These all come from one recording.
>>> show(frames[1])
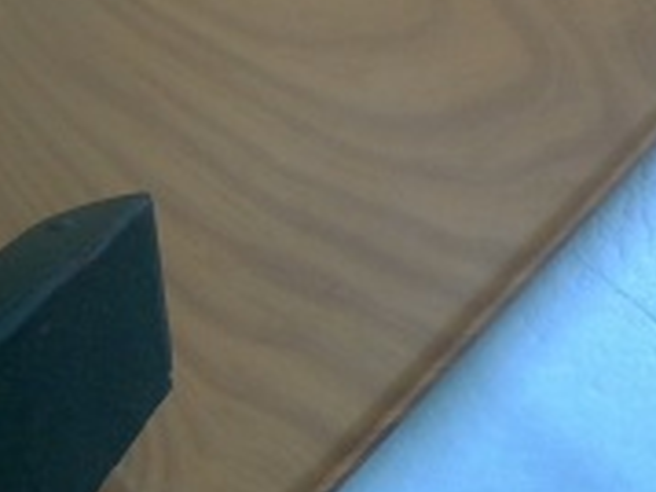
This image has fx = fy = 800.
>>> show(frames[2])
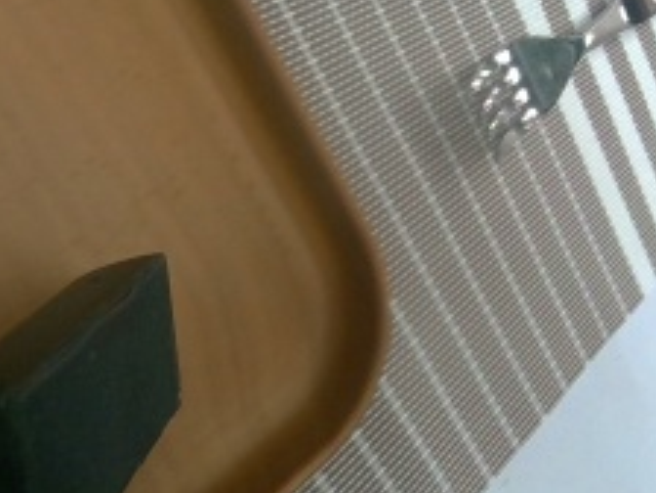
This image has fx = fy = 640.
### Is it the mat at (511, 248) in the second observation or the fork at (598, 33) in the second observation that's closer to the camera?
the mat

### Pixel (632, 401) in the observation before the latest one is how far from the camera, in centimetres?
about 16.5 cm

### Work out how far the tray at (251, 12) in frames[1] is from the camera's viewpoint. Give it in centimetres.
about 22.7 cm

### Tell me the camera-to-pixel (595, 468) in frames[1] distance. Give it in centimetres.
about 16.1 cm

